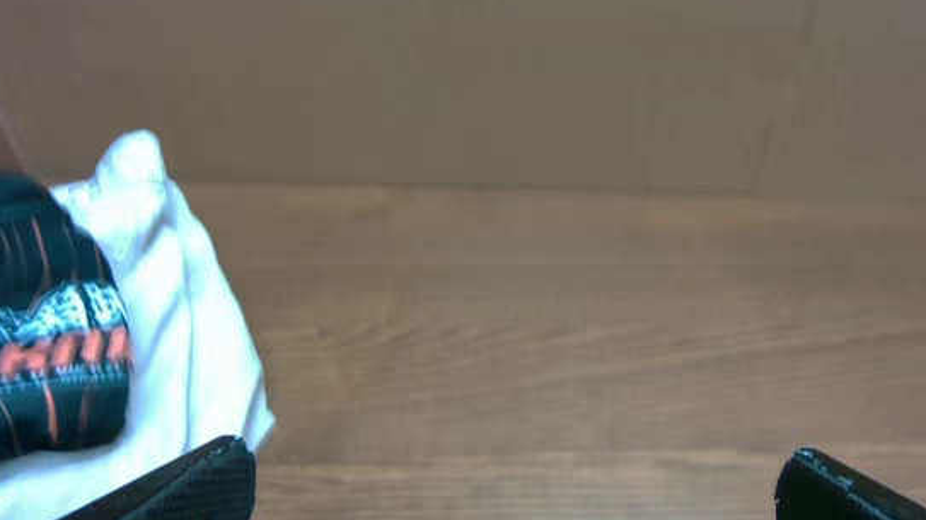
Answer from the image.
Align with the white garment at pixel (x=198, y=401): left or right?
The white garment at pixel (x=198, y=401)? left.
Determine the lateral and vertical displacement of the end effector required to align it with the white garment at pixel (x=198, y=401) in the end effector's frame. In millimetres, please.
It's 166 millimetres left and 114 millimetres down in the gripper's frame.
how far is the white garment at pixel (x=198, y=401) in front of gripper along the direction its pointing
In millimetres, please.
156 millimetres.
